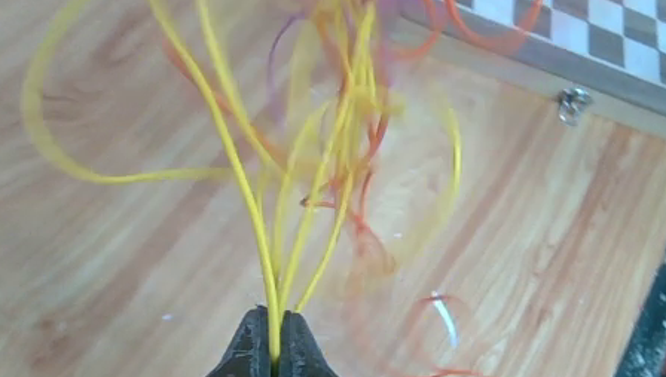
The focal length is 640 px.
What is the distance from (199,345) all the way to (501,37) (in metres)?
0.292

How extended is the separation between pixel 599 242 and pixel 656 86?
132 mm

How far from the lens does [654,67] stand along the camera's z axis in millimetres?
500

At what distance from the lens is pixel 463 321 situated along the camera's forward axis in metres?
0.382

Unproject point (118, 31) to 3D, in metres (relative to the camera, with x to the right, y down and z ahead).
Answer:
(-0.129, -0.093, 0.383)

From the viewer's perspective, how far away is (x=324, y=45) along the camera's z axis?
1.421 feet

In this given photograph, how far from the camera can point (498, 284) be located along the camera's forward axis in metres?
0.402

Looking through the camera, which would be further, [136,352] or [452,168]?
[452,168]

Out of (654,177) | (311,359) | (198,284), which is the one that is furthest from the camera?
(654,177)

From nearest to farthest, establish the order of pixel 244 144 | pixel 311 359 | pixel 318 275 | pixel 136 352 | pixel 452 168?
pixel 311 359 → pixel 136 352 → pixel 318 275 → pixel 244 144 → pixel 452 168

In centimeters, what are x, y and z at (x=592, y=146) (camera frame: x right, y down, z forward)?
(18.4, -2.9, 48.1)

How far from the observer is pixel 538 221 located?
17.08 inches

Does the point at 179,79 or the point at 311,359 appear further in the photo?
the point at 179,79

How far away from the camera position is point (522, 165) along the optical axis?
449 millimetres

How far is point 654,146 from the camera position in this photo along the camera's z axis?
19.79 inches

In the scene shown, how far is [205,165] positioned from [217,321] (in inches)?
3.59

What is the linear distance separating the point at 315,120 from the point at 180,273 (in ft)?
0.435

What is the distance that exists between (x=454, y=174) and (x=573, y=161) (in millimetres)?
99

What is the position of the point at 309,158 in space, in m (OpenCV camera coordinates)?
(-0.015, -0.018, 0.393)

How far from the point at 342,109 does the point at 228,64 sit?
7.7cm

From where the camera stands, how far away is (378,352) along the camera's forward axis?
13.99 inches

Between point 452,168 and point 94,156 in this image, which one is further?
point 452,168

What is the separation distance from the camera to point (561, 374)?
39.1 centimetres
